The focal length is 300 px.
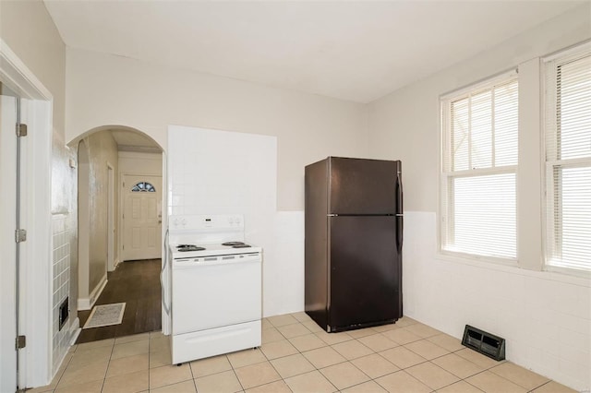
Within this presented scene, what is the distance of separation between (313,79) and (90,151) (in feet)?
10.1

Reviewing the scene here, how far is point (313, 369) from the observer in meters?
2.31

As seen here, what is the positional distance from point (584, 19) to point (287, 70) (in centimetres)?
230

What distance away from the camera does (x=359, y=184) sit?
120 inches

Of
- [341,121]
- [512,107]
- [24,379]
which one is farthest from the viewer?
[341,121]

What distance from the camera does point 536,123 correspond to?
2279 millimetres

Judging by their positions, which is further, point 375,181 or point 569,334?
point 375,181

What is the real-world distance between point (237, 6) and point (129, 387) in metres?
2.74

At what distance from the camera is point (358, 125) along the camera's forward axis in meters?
4.06

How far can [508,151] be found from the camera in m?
2.52

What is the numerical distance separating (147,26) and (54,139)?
1.12 meters

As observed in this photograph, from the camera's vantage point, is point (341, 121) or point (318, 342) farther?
point (341, 121)

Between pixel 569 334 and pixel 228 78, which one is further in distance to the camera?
pixel 228 78

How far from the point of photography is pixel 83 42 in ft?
8.53

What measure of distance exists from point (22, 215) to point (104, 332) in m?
1.52

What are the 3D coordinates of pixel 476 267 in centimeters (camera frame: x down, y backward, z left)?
(64, -268, -160)

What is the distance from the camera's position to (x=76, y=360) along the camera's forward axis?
243 cm

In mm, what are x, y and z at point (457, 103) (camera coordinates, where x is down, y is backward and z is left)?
(-917, -2980, -1601)

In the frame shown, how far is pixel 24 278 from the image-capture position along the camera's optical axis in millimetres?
2033

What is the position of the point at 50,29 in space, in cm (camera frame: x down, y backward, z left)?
(-123, -221, 180)

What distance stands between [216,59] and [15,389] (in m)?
2.95

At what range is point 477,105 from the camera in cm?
279

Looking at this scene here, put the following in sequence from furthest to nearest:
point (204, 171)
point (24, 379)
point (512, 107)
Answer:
1. point (204, 171)
2. point (512, 107)
3. point (24, 379)
